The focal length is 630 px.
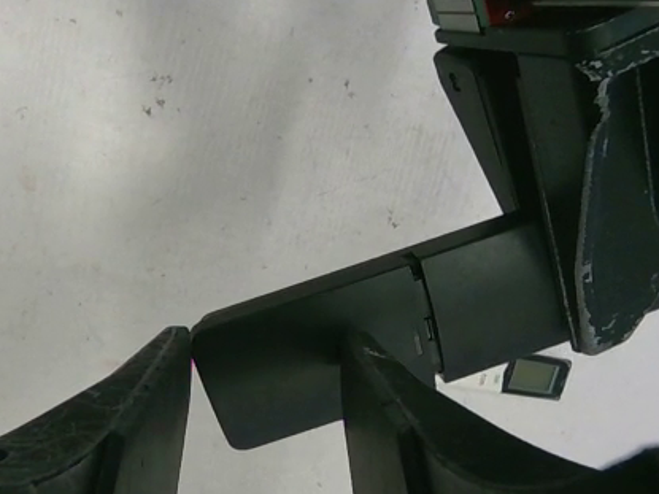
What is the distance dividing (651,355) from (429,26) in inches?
12.02

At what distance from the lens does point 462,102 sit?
6.41 inches

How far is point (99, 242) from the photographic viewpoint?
30.4 cm

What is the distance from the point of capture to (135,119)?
0.300m

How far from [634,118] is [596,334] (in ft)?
0.174

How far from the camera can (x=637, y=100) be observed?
5.26 inches

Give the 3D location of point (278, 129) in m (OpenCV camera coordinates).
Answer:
(-0.027, -0.062, 0.332)

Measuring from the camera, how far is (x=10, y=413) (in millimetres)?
300

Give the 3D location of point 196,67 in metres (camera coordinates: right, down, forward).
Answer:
(-0.066, -0.089, 0.308)

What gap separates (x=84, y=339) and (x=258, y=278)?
9.6cm

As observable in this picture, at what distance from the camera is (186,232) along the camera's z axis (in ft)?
1.054

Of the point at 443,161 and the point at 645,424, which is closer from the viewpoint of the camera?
the point at 443,161

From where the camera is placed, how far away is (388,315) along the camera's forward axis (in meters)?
0.150

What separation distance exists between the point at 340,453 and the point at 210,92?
0.749ft

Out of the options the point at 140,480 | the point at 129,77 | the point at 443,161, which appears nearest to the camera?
the point at 140,480

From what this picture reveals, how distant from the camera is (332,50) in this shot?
0.336 meters

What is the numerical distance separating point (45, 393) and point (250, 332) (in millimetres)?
212

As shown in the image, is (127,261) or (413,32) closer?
(127,261)

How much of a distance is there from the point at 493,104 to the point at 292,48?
0.650ft

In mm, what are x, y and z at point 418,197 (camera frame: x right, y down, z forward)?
(52, -29, 376)

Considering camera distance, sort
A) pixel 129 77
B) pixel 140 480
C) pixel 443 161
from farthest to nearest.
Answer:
pixel 443 161 > pixel 129 77 > pixel 140 480

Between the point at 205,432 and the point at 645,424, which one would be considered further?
the point at 645,424

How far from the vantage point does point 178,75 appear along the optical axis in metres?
0.305
